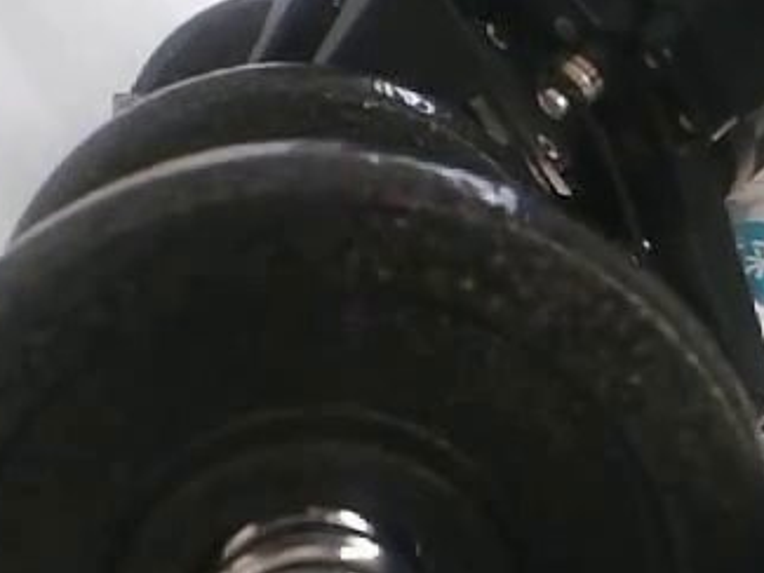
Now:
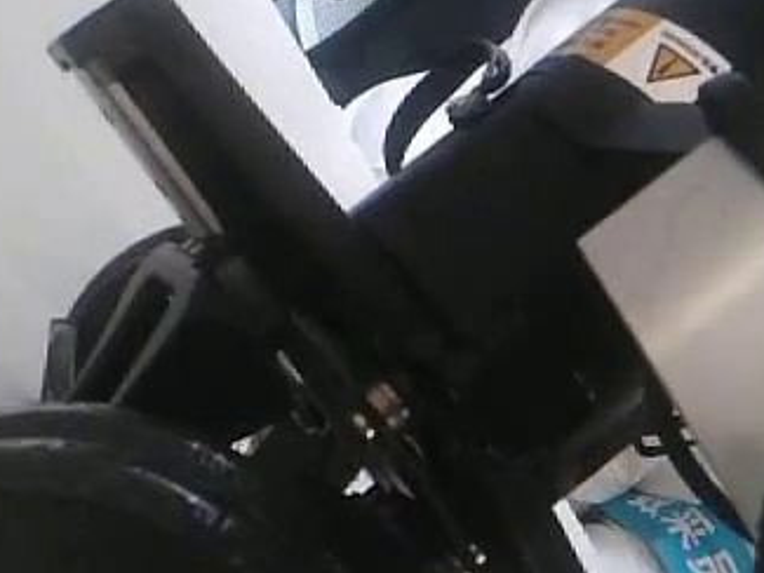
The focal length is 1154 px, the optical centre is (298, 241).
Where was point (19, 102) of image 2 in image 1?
out of view
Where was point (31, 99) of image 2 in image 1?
out of view
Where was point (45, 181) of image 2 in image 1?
out of view
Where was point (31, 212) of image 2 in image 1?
out of view
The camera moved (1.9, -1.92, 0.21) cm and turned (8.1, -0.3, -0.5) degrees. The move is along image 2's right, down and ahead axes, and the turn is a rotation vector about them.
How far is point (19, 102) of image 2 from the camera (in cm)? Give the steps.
In image 1: out of view, so can't triangulate
Estimated depth ≈ 34.2 cm
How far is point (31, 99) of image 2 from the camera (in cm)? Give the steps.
In image 1: out of view, so can't triangulate
Estimated depth ≈ 34.9 cm
